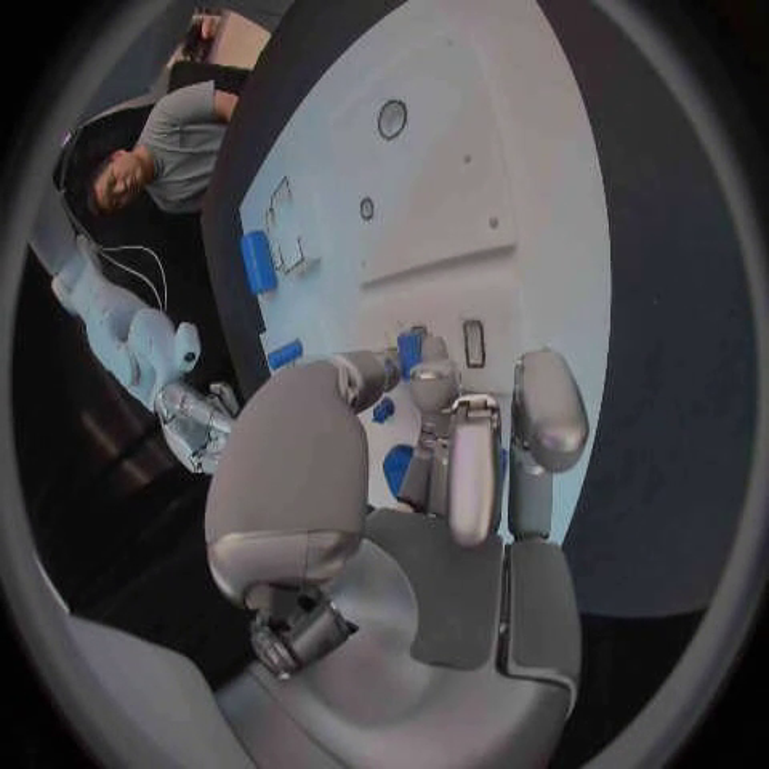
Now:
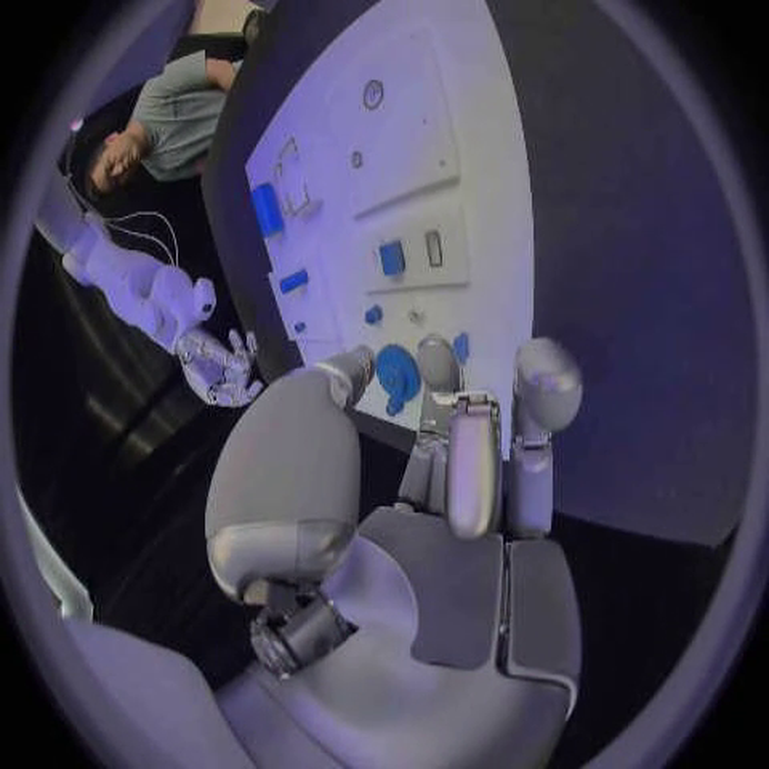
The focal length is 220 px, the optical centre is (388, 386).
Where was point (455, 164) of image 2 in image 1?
[512, 227]
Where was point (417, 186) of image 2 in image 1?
[454, 254]
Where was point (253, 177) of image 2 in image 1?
[247, 221]
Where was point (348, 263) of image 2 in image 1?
[352, 343]
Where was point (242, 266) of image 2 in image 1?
[235, 319]
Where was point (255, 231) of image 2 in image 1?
[246, 285]
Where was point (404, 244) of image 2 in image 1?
[431, 331]
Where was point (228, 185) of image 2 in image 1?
[223, 227]
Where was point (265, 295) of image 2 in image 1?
[257, 355]
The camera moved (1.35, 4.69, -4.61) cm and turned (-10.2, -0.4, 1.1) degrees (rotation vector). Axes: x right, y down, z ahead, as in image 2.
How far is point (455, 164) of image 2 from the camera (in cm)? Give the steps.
Same point in image 1: (512, 227)
Lens distortion: too large to triangulate
Depth by eye ~ 12.1 cm
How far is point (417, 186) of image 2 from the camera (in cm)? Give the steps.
Same point in image 1: (454, 254)
Lens distortion: too large to triangulate
Depth by eye ~ 14.3 cm
